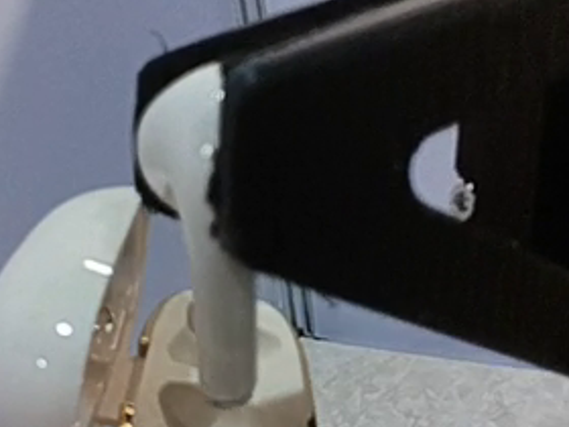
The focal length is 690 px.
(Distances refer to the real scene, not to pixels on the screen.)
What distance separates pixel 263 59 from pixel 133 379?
0.133 feet

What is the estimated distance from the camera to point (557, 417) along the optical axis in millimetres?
652

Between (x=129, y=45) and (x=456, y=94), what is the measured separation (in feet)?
2.25

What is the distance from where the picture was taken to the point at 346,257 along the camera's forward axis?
54 millimetres

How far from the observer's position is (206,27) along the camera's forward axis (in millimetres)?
802

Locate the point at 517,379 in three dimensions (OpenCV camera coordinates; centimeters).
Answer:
(26.4, 18.4, 73.6)

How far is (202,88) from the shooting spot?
6.0 centimetres

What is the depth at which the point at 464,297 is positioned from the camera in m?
0.06

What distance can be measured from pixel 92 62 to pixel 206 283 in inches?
25.01

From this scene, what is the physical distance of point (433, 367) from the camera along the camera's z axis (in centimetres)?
79.1

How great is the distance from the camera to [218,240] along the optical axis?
0.06m

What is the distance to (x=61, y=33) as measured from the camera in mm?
617

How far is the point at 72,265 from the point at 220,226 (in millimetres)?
29

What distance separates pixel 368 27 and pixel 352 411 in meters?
0.71

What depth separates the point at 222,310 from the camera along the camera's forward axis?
0.07 metres

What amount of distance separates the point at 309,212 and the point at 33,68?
1.967 feet

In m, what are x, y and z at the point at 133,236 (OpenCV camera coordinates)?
(-0.019, 0.003, 0.085)

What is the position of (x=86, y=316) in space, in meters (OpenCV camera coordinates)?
(-0.021, 0.011, 0.070)
